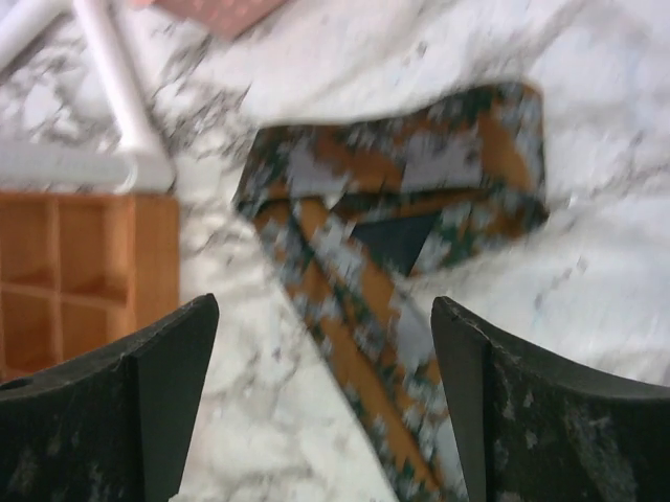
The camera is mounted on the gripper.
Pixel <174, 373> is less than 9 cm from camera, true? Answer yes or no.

no

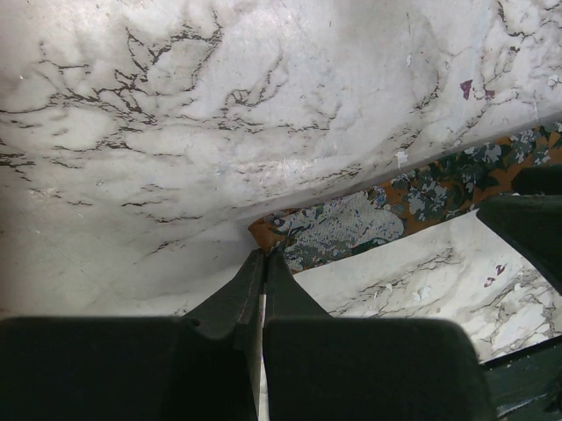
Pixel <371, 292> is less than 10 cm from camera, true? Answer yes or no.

no

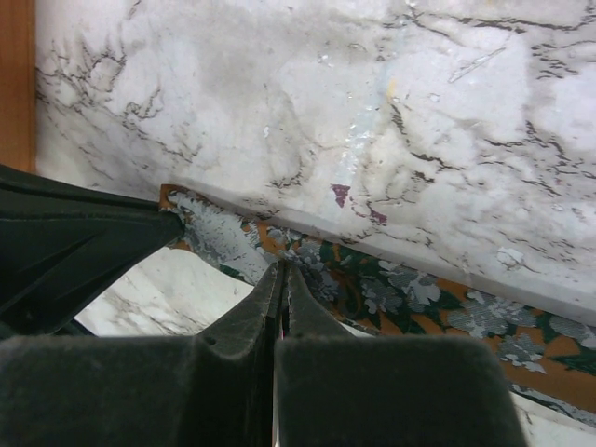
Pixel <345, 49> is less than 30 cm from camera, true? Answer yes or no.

yes

